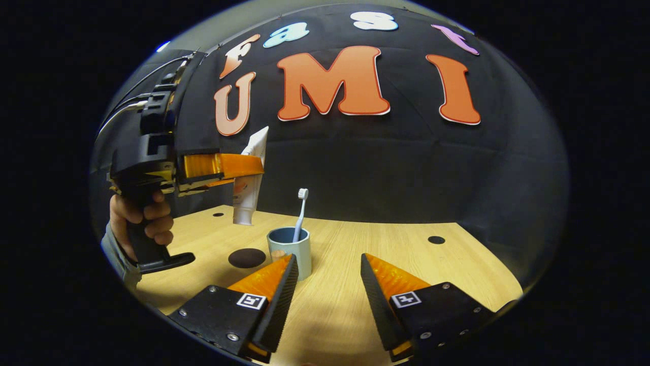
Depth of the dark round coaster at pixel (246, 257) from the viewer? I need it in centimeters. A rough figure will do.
33 centimeters
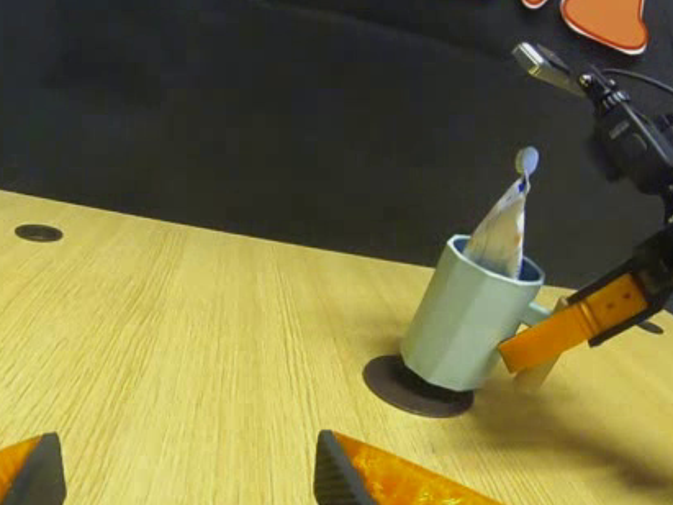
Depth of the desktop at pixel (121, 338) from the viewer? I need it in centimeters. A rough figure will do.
35 centimeters
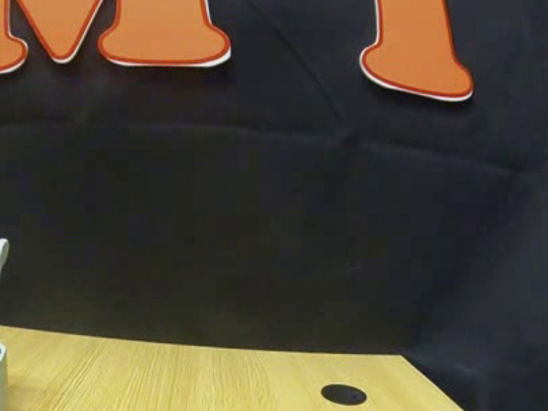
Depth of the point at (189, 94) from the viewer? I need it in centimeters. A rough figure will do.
50 centimeters
